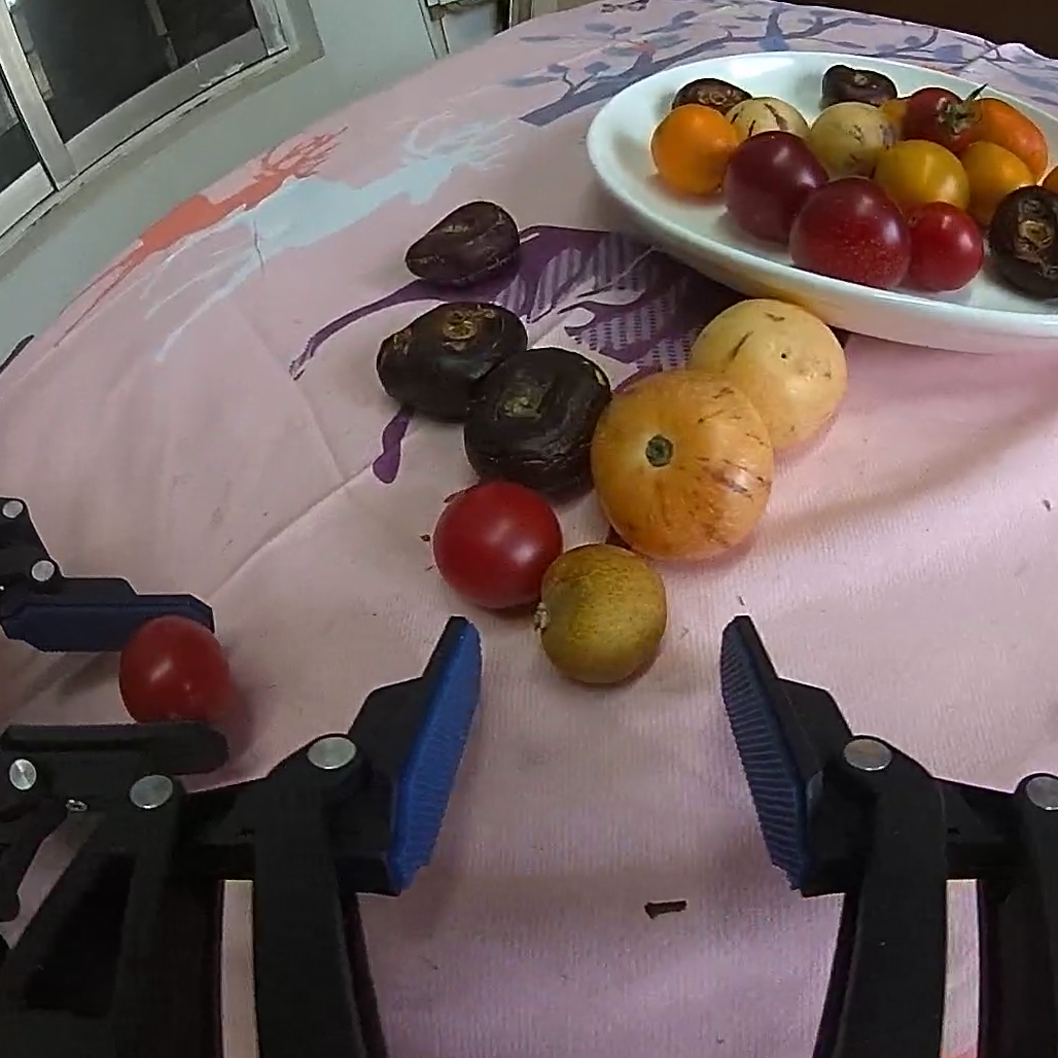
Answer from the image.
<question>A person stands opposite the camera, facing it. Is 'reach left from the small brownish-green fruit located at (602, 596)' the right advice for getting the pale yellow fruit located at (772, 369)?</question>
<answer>Yes</answer>
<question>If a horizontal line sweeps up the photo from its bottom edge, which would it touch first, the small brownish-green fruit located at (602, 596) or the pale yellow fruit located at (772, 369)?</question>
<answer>The small brownish-green fruit</answer>
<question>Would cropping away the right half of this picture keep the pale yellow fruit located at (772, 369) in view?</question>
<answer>No</answer>
